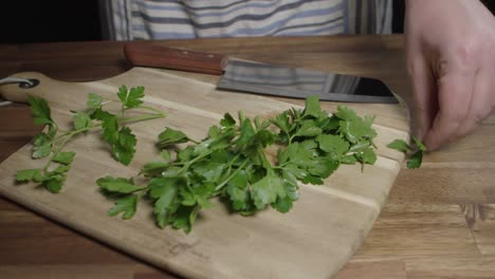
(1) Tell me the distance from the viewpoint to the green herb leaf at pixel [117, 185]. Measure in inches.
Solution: Roughly 29.0 inches
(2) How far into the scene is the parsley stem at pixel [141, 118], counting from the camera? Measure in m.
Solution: Roughly 0.859 metres
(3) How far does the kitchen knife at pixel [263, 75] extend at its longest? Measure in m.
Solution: Roughly 0.313 metres
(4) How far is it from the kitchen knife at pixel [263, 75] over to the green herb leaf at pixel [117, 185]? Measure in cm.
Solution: Roughly 25.6 centimetres
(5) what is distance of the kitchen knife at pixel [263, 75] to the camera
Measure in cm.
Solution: Roughly 92.0 centimetres
